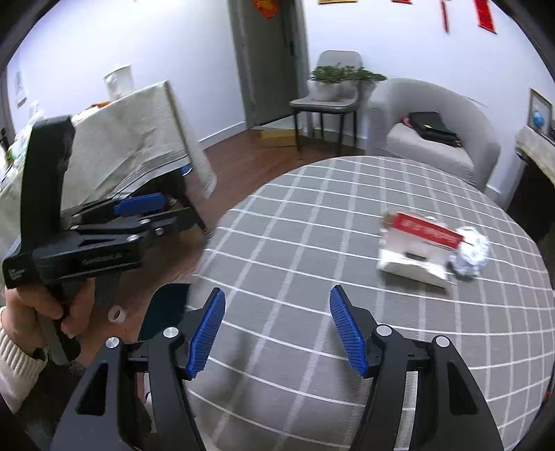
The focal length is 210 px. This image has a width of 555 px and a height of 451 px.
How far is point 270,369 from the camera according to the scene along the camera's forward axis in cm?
12.7

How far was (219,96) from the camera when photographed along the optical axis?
1.785 metres

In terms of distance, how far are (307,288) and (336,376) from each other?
0.077 m

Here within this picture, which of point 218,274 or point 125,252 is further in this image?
point 218,274

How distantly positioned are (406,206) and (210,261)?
241 mm

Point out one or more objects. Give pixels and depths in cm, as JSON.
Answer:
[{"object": "box", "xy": [425, 234], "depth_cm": 15.6}]

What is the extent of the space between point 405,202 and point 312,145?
158.6 cm

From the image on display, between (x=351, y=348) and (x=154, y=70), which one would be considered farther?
(x=154, y=70)

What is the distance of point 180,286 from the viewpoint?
483mm

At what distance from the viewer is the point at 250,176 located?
1378 mm

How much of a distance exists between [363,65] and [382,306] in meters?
1.681

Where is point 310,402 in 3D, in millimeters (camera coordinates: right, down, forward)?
(22, 111, 106)

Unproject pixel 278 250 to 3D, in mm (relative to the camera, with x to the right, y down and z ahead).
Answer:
(1, 16, 206)

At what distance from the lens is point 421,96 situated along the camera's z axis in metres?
0.903

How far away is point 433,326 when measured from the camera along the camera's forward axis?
0.127m

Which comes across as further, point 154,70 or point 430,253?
point 154,70

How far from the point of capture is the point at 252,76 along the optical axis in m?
1.871

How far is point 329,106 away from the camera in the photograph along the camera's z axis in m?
1.087
